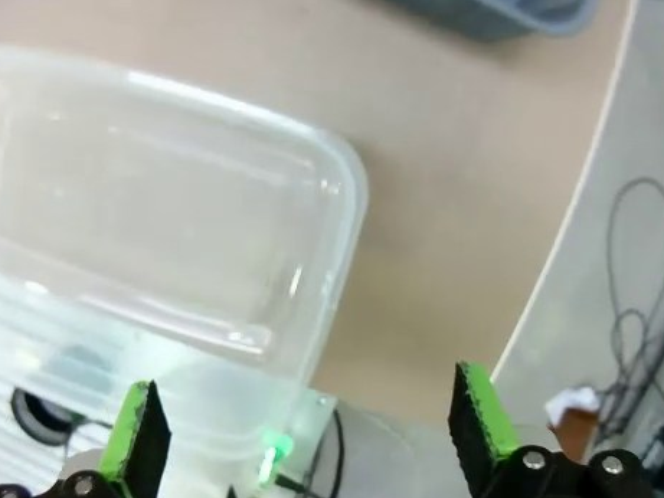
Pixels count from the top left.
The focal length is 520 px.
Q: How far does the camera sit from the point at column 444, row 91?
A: 33.9 cm
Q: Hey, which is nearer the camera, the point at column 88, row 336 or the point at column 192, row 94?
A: the point at column 192, row 94
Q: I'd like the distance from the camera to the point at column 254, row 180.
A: 35.9 cm
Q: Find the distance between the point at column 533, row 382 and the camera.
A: 141.9 cm
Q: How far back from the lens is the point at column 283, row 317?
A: 38.2 cm
